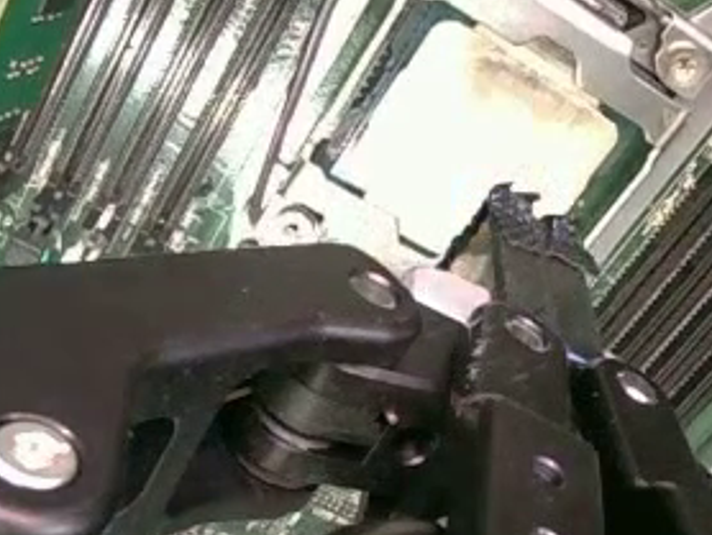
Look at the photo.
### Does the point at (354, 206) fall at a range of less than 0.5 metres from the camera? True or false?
true

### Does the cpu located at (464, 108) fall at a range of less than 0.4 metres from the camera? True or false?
true

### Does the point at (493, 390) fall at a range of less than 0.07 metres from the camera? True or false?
false

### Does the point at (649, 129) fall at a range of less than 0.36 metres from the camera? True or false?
true

